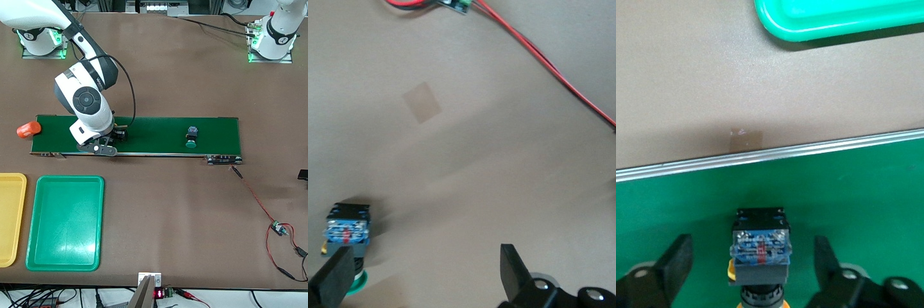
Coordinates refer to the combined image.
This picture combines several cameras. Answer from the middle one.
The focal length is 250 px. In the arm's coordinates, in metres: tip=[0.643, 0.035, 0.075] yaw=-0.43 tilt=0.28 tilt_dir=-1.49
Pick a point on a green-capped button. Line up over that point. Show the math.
Green-capped button: at (347, 233)
Spot straight below the gripper: (421, 192)
Offset right in the image ≈ -0.067 m
Offset up in the image ≈ -0.019 m
Image right, in the arm's axes = (cos(yaw), sin(yaw)) = (cos(-0.43), sin(-0.43)) = (0.909, -0.417)
Image up, in the arm's axes = (-sin(yaw), cos(yaw)) = (0.417, 0.909)
Move = offset right × image right + offset up × image up = -0.067 × (0.909, -0.417) + (-0.019) × (0.417, 0.909) = (-0.069, 0.011) m
New position = tip + move = (0.643, 0.035) + (-0.069, 0.011) = (0.574, 0.046) m
Distance to move = √((-0.069)² + 0.011²) = 0.070 m
Already lined up (within 0.02 m)? 0.070 ≥ 0.02, so no
